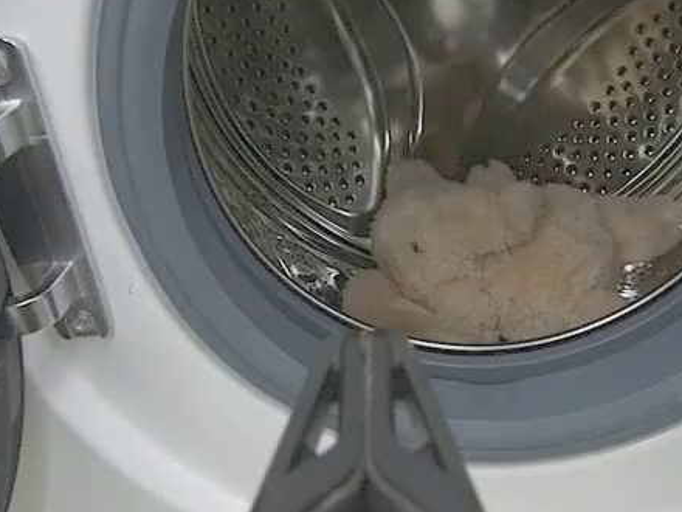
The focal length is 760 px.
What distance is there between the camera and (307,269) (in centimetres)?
46.3

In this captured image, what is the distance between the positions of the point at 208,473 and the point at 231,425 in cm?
3.6

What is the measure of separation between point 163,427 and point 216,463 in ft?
0.12

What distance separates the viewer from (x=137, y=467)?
0.40 meters

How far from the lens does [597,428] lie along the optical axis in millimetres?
371

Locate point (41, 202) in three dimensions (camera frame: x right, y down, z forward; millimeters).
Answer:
(-135, -23, 346)

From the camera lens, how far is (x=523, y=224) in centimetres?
45.0

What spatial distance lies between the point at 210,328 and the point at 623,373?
0.701ft

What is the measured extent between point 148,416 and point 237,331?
0.254ft

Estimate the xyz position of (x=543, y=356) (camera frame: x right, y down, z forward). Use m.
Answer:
(0.118, 0.060, 0.440)

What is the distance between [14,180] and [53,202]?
18 mm

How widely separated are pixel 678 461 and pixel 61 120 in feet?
1.12

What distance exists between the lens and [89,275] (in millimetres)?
361

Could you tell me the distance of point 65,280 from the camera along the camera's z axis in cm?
35.6

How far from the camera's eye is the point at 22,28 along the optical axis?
0.32m

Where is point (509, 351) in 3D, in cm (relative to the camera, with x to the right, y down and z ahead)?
(10.1, 5.9, 45.7)

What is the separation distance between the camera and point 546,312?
453 mm

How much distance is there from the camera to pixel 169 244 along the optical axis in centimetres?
35.6
